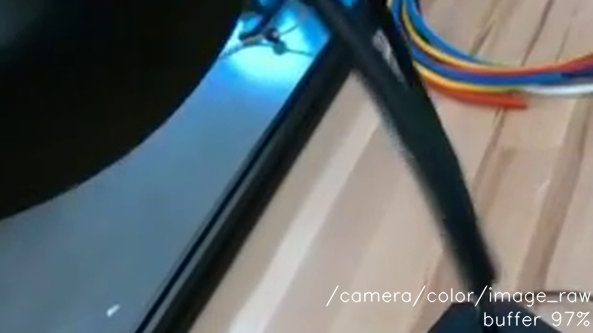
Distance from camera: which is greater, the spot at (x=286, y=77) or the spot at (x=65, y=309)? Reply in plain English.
The spot at (x=286, y=77), I'd say.
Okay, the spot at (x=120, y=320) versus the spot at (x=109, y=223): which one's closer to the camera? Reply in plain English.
the spot at (x=120, y=320)
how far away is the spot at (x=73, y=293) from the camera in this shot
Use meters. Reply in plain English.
That's 2.14 m.
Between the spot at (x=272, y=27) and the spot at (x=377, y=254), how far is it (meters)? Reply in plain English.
Estimated: 2.67 m.
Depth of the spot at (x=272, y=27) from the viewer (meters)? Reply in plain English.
2.91 m.
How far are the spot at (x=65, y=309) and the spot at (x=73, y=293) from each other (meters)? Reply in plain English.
Around 0.06 m.
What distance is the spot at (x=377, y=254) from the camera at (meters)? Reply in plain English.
0.33 m.
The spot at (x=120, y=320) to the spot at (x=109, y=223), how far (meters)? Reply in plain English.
I'd say 0.54 m.
